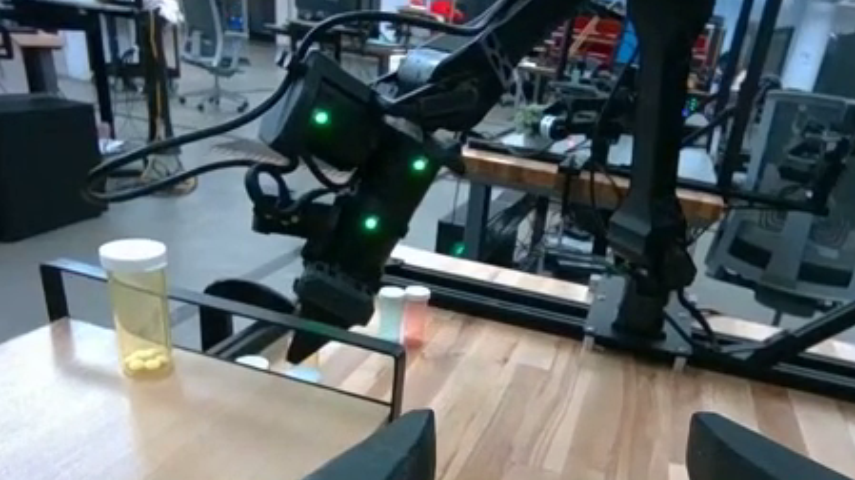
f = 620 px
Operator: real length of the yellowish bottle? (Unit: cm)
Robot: 6.4 cm.
